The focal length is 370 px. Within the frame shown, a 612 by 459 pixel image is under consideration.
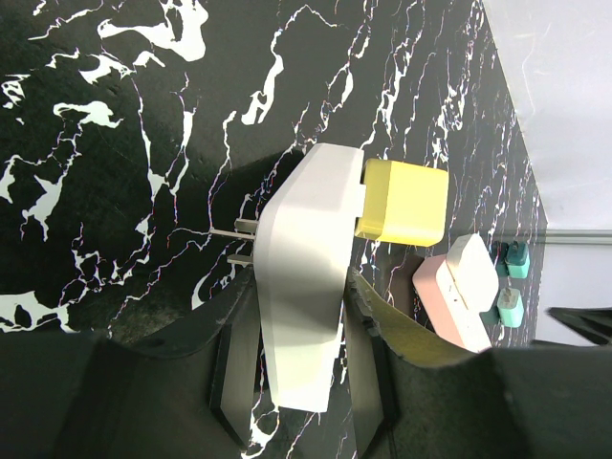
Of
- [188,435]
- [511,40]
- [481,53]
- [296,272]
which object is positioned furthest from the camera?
[511,40]

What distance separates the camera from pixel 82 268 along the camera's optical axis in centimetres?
14.1

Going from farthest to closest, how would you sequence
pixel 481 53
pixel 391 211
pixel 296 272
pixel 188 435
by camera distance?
pixel 481 53 > pixel 391 211 > pixel 296 272 > pixel 188 435

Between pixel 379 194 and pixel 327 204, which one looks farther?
pixel 379 194

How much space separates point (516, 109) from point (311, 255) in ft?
2.179

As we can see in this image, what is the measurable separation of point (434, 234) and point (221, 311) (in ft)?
0.438

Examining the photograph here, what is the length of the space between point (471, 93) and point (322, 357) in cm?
43.8

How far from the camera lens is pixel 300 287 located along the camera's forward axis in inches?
5.08

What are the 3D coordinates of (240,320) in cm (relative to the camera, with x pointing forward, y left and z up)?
(9.4, 1.7, -2.2)

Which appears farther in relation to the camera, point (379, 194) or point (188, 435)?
point (379, 194)

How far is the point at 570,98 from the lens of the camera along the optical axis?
575 millimetres

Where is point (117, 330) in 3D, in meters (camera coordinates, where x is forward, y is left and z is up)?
(0.151, 0.077, -0.040)

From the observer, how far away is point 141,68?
157 millimetres

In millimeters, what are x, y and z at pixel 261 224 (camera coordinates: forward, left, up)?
(124, 15, 3)

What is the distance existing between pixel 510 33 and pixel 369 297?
579 mm

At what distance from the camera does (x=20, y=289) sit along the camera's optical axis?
0.415 feet

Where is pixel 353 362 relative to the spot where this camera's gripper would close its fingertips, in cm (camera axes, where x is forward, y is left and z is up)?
(-3.3, -1.6, -2.1)

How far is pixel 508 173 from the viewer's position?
0.605 m

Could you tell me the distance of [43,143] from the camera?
131 mm

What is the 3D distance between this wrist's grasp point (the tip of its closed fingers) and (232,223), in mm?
62

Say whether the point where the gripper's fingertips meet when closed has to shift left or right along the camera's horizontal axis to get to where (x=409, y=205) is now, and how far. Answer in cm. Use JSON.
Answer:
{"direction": "right", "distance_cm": 5.5}

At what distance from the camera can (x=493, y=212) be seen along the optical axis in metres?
0.546

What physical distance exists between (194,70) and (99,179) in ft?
0.229

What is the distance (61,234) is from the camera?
0.445 feet

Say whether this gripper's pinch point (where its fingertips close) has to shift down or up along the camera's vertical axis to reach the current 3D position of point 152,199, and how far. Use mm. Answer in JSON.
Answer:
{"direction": "up", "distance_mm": 34}

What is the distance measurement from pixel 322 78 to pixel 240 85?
0.238 feet

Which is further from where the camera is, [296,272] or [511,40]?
[511,40]
